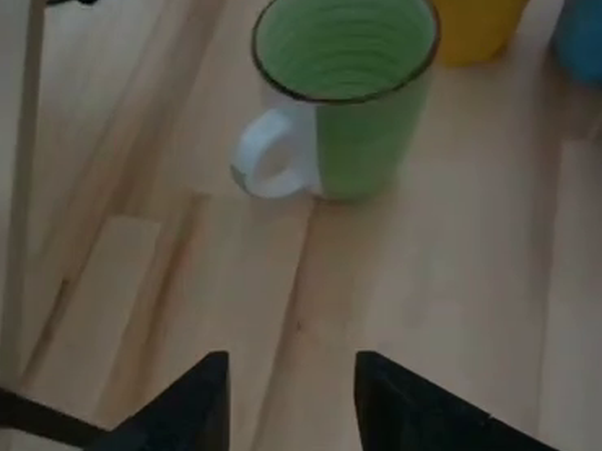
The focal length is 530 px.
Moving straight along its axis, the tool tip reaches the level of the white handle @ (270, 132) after 16.3 centimeters.
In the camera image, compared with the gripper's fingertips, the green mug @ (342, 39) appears higher.
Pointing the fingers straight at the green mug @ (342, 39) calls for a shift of 3.8 centimeters right and 8.4 centimeters up.
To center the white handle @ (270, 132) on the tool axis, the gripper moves 0.1 centimeters left and 3.9 centimeters up.
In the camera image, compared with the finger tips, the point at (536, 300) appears higher.
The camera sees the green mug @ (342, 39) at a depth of 27.9 centimeters.
